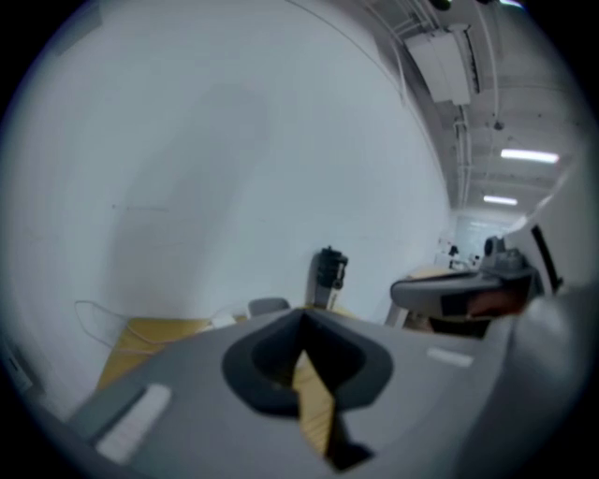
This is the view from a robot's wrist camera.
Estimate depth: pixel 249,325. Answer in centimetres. 7.2 centimetres.
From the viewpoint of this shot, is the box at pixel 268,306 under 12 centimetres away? No.
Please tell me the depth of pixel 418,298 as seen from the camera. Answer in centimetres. 10.0 centimetres.
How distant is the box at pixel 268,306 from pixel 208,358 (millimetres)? 263 millimetres.
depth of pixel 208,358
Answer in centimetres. 3.6 centimetres.
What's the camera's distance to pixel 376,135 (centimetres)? 50.7 centimetres.
